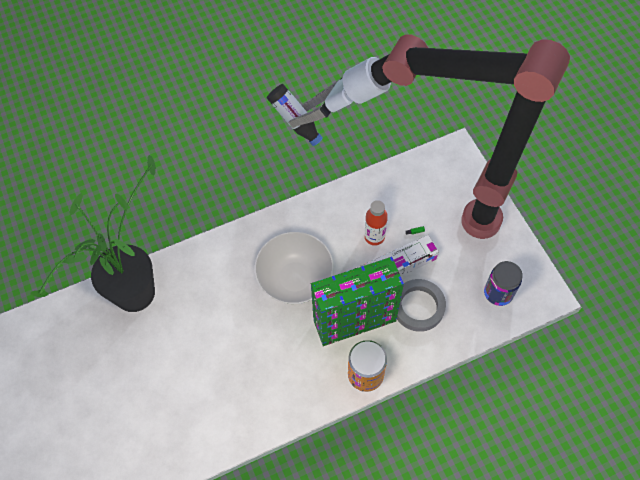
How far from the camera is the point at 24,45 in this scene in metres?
2.955

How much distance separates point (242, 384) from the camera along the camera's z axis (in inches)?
61.41

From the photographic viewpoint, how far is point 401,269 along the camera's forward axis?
162.5 centimetres

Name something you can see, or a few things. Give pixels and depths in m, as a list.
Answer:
- bowl [292,266]: 1.670 m

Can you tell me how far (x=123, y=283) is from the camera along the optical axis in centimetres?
154.1

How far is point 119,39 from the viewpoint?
296.0 cm

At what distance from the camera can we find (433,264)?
5.480ft

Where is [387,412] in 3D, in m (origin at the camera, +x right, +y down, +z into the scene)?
(0.202, 0.517, 2.302)

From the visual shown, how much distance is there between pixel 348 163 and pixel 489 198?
1.183 m

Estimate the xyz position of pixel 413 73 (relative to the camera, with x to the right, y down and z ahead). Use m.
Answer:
(0.179, -0.318, 1.468)

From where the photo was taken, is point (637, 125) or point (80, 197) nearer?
point (80, 197)

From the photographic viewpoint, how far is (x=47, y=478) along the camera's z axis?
148.5cm

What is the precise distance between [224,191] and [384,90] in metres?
1.202

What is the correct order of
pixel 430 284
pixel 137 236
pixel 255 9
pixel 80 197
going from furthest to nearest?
1. pixel 255 9
2. pixel 137 236
3. pixel 430 284
4. pixel 80 197

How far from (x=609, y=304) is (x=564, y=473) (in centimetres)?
56.3

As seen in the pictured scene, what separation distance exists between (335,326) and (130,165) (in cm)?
145.1

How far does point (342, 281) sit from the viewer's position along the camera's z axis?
1.434 meters

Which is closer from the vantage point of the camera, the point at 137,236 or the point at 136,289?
the point at 136,289
